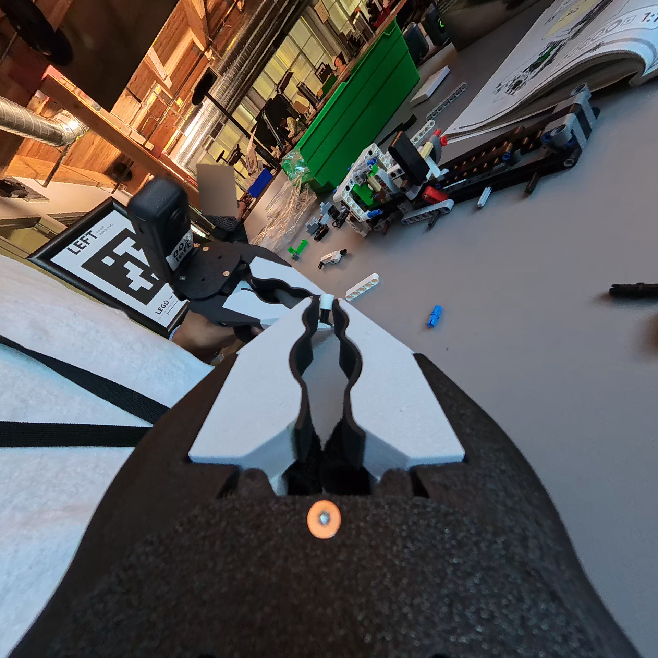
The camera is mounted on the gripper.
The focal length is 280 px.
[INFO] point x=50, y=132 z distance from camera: 276.2 cm
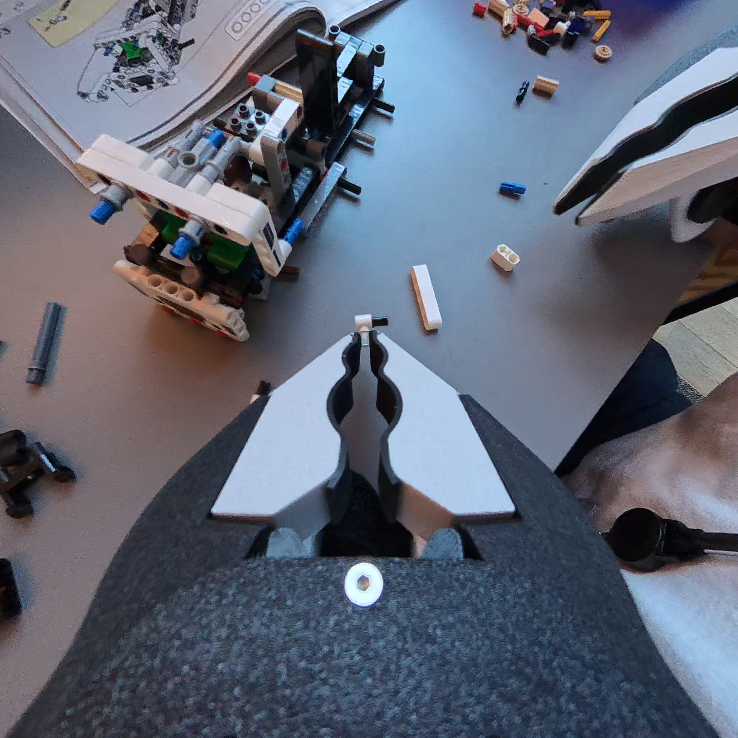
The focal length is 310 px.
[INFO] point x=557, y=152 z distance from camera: 21.8 cm
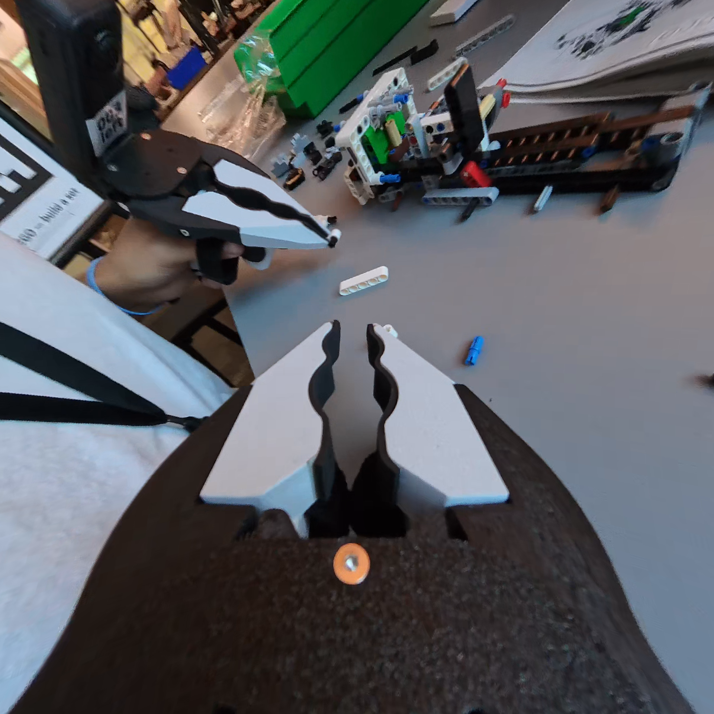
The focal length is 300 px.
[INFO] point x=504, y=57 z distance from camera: 27.2 cm
